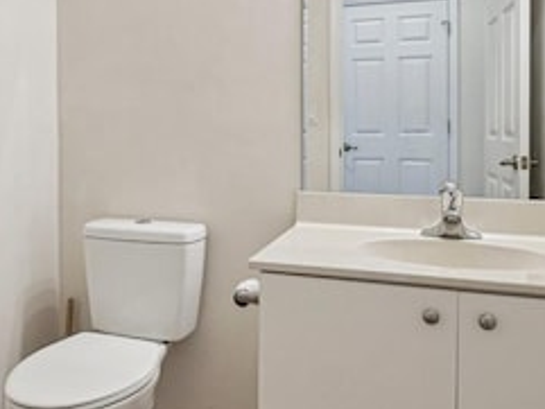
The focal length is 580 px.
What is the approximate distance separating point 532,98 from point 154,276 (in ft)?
3.91

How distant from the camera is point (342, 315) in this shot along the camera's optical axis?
1.31m

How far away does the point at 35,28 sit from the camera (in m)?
1.85

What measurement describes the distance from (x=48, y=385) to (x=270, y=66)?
3.61 feet

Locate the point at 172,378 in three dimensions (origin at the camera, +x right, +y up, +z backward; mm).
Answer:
(-357, -584, -2025)

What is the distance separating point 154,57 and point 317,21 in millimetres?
554

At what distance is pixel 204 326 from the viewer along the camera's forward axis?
1.97 meters

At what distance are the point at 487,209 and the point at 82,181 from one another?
1.30 meters

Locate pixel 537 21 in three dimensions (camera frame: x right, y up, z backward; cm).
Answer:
(69, 50, -162)

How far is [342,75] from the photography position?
1.77m

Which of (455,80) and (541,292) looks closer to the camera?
(541,292)

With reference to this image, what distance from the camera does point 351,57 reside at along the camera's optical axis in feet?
5.75

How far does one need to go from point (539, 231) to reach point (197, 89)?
3.48ft

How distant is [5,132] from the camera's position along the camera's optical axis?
175 centimetres

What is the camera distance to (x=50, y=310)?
202 cm

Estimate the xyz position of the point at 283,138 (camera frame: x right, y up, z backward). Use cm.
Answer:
(2, 21, -182)

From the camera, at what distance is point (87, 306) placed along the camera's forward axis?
2.06 m

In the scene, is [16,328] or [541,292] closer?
[541,292]

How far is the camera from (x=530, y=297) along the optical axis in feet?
4.00

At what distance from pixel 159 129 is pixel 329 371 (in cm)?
99

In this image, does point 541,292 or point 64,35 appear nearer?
point 541,292
